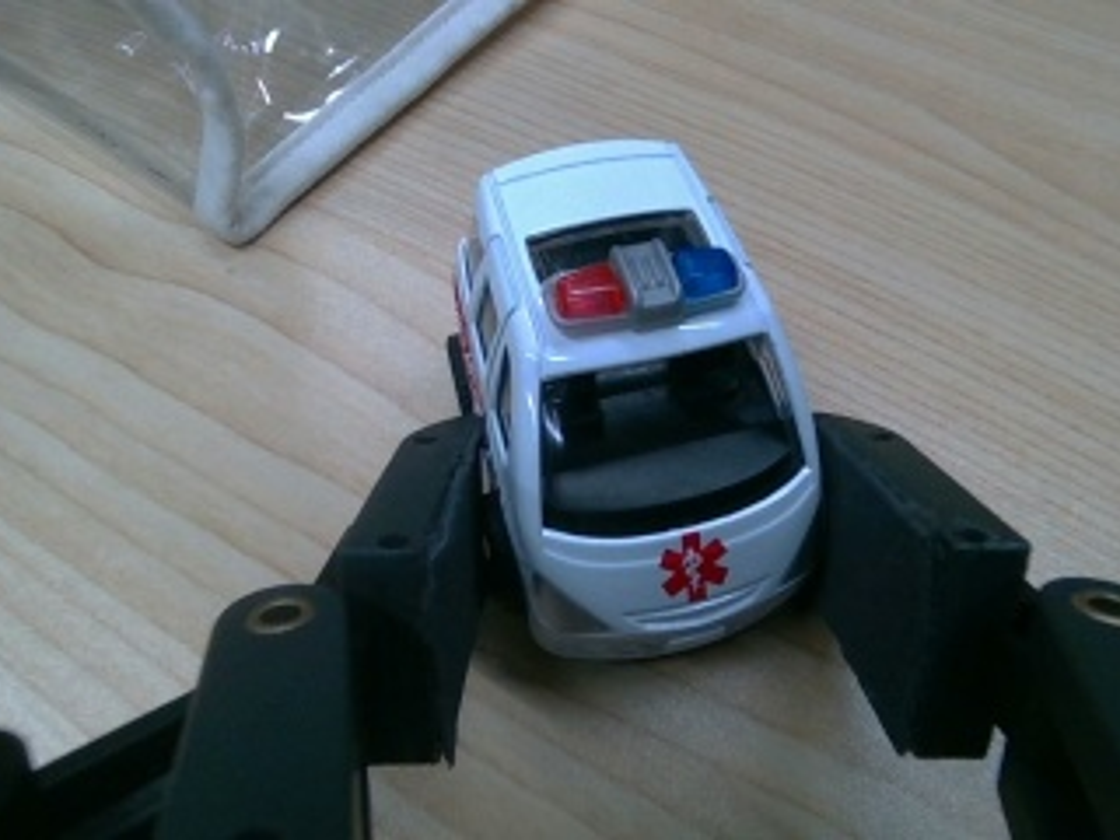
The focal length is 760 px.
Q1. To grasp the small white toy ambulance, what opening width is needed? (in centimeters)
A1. 3.4

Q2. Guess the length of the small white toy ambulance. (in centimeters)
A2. 6.0

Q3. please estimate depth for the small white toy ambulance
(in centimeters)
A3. 8.6

